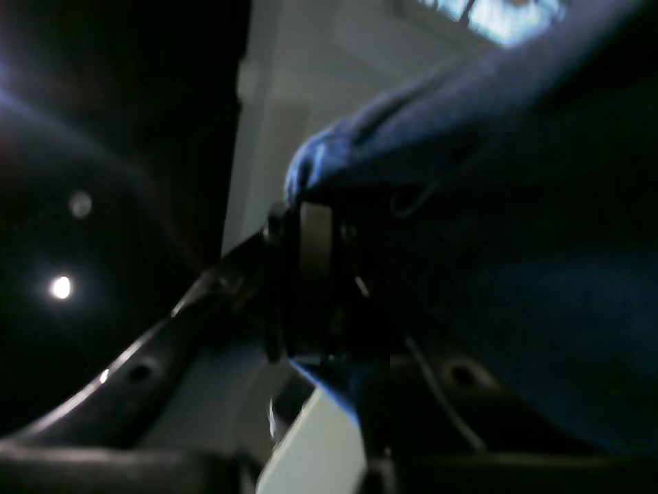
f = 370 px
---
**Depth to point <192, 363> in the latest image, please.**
6.4 cm

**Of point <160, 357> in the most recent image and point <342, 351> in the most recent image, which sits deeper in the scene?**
Point <342, 351> in the most recent image

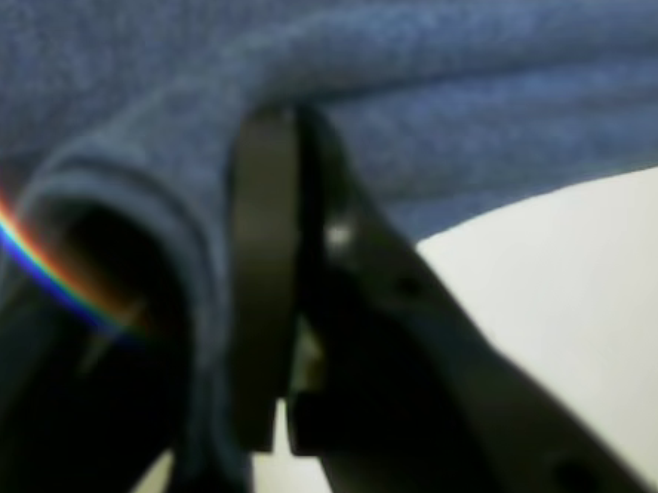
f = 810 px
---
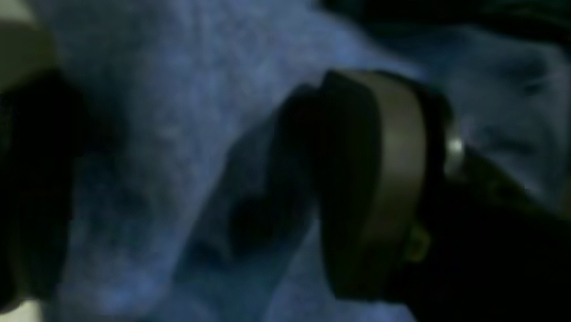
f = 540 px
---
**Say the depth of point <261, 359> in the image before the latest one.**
9.8 cm

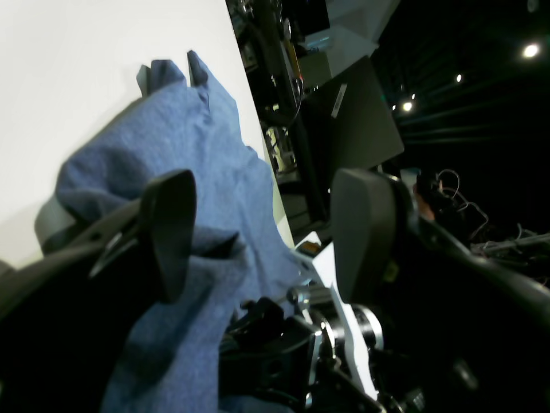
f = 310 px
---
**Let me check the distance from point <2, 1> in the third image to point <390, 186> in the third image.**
7.6 cm

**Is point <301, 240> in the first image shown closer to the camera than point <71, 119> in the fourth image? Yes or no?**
Yes

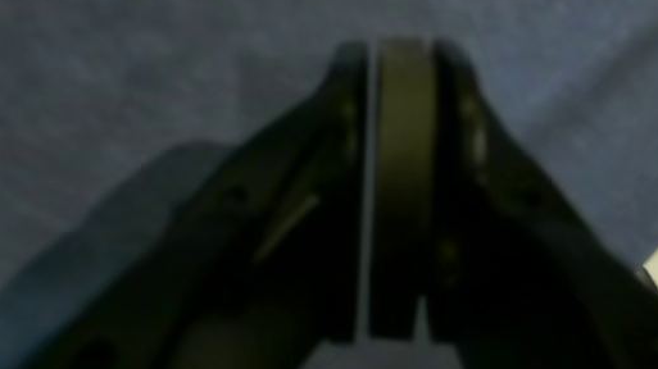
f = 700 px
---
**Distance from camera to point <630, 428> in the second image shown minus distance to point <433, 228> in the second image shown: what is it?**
9.2 cm

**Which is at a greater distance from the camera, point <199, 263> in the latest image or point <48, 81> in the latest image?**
Point <48, 81> in the latest image

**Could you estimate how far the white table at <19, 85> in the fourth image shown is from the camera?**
16.2 cm

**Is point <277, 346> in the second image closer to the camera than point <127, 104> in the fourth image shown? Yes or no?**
Yes

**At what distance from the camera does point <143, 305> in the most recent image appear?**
7.3 cm

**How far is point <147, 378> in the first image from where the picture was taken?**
6.1 cm

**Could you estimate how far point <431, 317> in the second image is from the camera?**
8.3 cm

